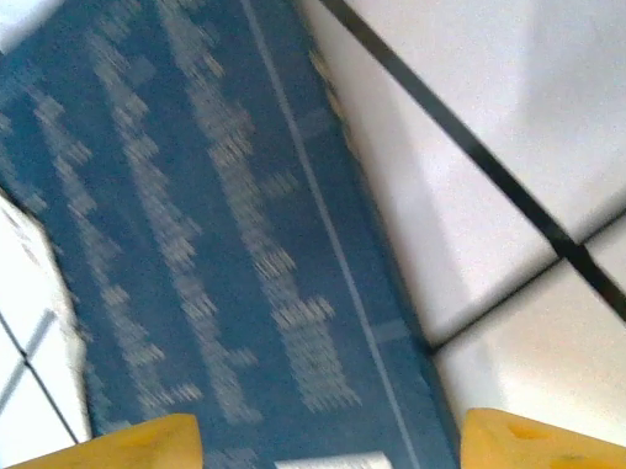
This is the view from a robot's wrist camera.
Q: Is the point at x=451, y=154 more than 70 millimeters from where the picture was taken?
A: Yep.
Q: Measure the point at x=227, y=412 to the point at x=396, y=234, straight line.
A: 69 millimeters.
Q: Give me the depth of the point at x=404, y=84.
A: 105 millimeters.
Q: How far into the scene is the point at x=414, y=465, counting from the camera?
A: 109 millimeters.
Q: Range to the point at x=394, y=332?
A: 107 millimeters.
